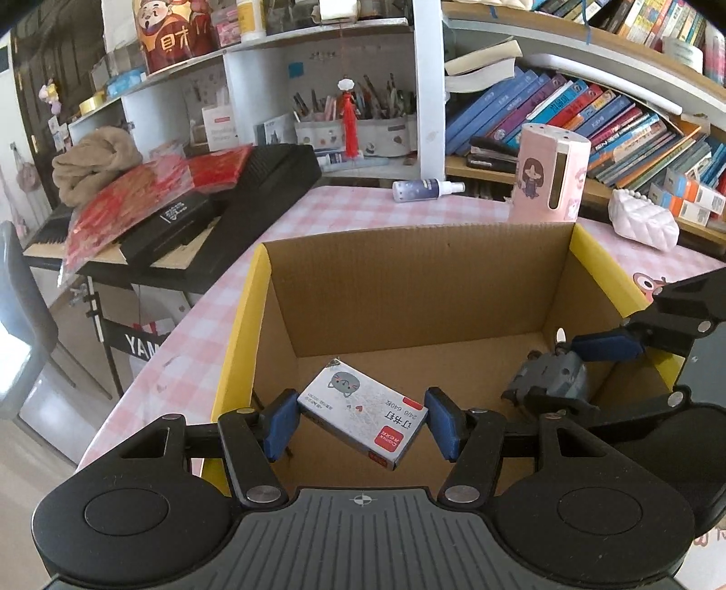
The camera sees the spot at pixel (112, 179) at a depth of 66cm.
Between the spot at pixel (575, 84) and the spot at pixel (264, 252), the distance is 58cm.
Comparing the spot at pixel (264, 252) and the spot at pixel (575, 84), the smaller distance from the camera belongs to the spot at pixel (264, 252).
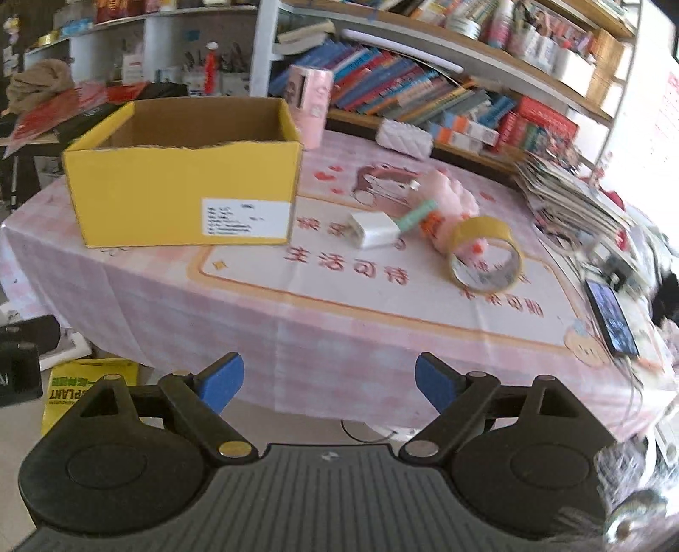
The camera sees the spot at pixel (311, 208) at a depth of 41cm.
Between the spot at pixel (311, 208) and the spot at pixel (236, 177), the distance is 15cm.
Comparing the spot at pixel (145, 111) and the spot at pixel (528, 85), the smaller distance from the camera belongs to the spot at pixel (145, 111).
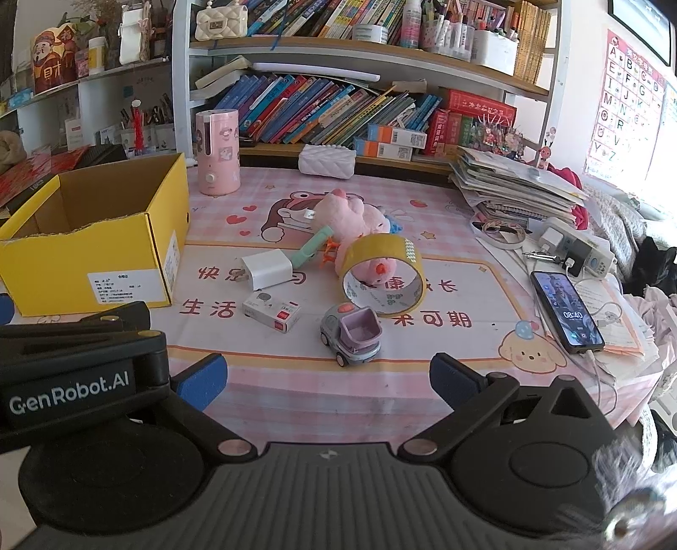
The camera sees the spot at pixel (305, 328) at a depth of 32cm.
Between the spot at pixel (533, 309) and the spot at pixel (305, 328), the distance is 31cm.
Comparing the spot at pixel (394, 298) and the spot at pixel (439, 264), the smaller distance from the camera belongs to the spot at pixel (394, 298).
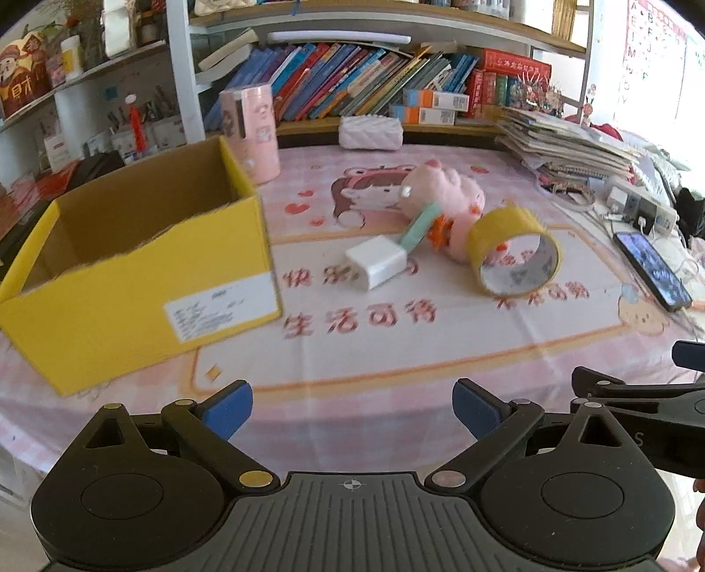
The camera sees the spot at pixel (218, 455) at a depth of 7cm.
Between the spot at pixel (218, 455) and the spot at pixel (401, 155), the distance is 62cm.
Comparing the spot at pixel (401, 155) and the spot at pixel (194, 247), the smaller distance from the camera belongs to the spot at pixel (194, 247).
